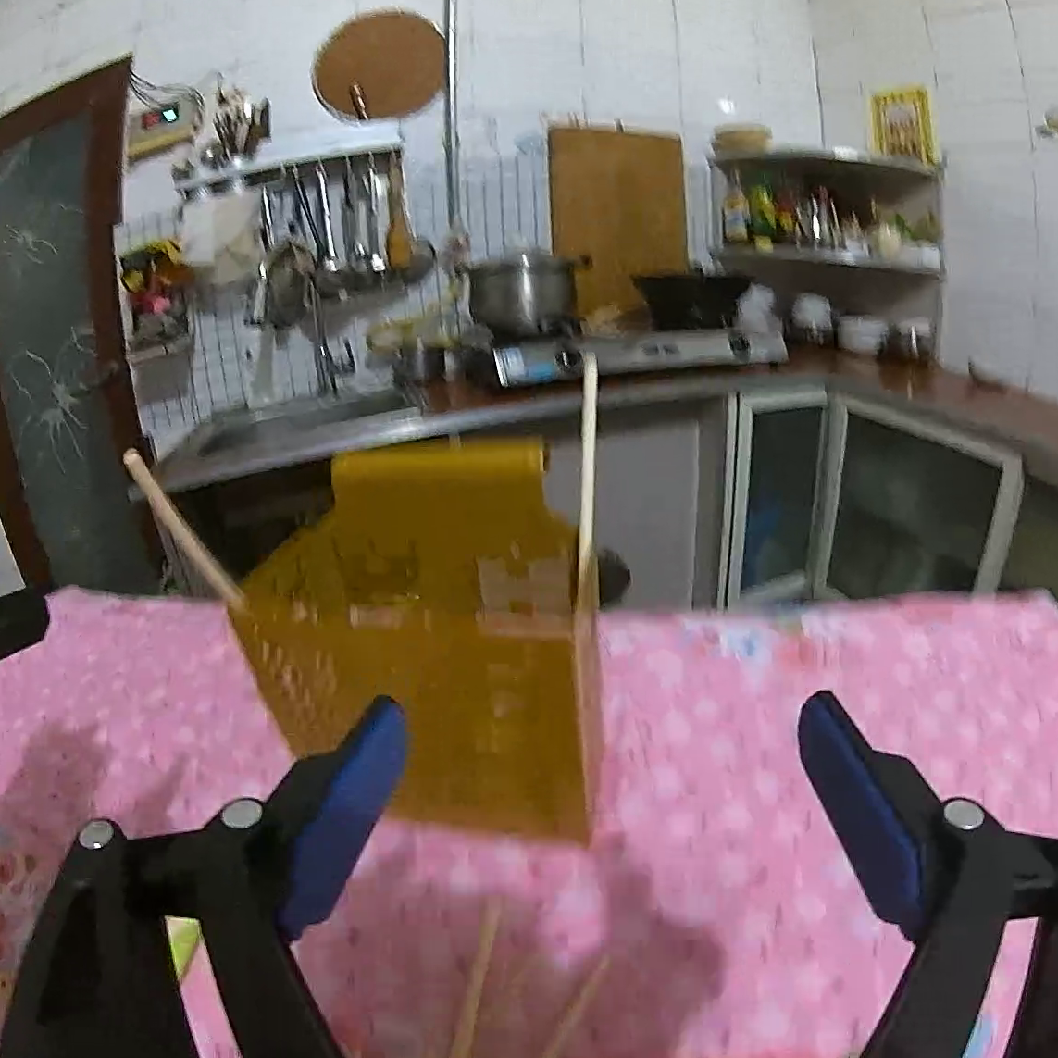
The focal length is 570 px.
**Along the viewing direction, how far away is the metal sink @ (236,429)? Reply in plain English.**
The depth is 104 cm.

